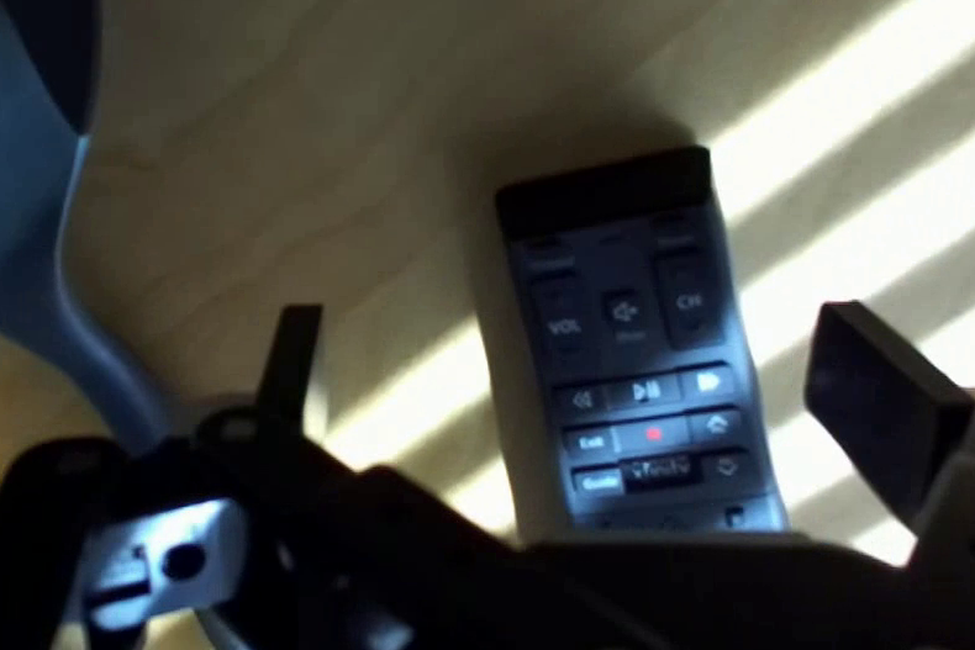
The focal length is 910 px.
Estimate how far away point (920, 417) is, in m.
0.13
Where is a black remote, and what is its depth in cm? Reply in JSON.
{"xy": [614, 231], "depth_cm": 17.6}
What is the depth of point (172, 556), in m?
0.11
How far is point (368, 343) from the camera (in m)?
0.21
